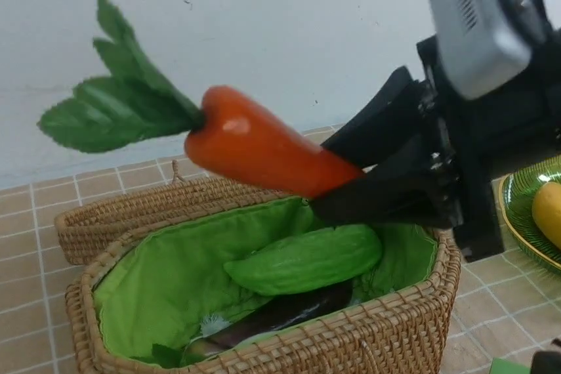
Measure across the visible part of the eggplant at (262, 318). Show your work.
Real span ≈ 14.3 cm
Edges: (186, 347), (352, 286)
Apparent span = √((352 - 186)² + (347 - 286)²) = 177 px
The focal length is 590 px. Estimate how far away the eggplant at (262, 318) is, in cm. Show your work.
Distance = focal length × real span / apparent span = 590 × 14.3 / 177 = 47.7 cm
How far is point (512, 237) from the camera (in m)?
0.649
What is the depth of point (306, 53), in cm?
76.1
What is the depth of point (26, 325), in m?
0.538
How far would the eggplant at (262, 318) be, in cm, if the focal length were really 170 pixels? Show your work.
Distance = focal length × real span / apparent span = 170 × 14.3 / 177 = 13.7 cm
